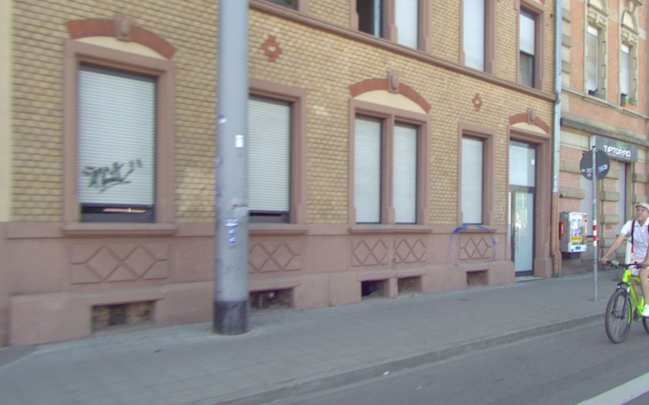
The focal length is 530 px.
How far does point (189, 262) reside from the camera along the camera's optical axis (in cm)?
746

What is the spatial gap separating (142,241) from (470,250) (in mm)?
7017

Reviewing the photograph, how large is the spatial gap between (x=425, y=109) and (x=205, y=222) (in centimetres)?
514

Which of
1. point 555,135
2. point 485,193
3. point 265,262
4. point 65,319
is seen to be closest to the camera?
point 65,319

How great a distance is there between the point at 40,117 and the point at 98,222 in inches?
52.6

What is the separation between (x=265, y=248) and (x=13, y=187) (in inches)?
133

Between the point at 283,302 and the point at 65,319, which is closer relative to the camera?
the point at 65,319

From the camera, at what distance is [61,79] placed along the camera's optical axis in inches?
258

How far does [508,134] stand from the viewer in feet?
40.3

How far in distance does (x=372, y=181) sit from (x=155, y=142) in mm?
4074

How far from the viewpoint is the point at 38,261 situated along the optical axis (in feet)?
20.8

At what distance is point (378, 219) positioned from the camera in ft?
32.6

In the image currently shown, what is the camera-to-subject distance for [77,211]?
6801mm

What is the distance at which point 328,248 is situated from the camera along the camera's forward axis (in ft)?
29.4

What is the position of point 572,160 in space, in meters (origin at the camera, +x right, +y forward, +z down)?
(6.67, 14.08, -1.07)

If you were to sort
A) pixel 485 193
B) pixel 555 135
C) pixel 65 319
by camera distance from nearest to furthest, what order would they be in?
pixel 65 319, pixel 485 193, pixel 555 135

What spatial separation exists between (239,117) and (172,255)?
2206 mm

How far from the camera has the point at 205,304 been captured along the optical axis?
7.48m

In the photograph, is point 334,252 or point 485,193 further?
point 485,193

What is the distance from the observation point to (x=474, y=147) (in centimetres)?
1178

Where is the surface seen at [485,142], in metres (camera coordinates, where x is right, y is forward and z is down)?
(3.67, 11.98, -1.30)

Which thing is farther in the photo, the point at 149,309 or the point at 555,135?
the point at 555,135

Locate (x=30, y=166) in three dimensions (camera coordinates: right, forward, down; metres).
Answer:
(-3.38, 6.35, -0.40)
